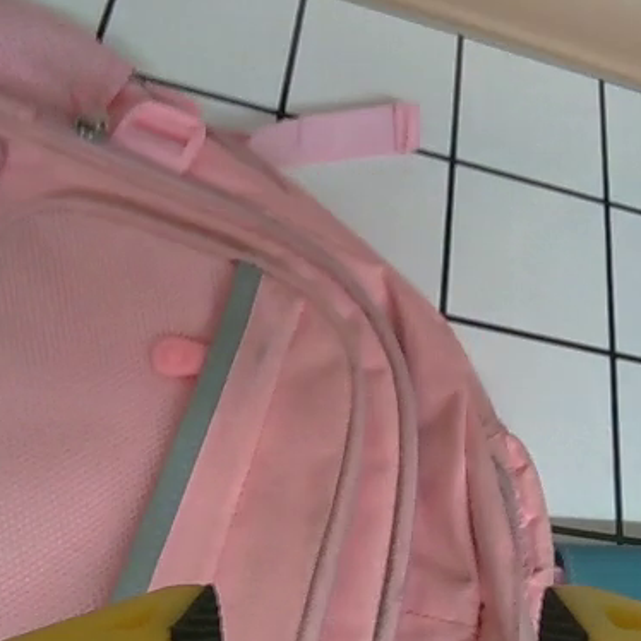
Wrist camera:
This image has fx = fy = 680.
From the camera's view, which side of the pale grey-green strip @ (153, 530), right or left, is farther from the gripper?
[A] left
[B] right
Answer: A
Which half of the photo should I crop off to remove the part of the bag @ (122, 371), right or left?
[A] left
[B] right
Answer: A
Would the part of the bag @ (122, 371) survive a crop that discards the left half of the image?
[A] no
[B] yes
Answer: A
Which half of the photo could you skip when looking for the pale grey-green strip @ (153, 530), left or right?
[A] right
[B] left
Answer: A
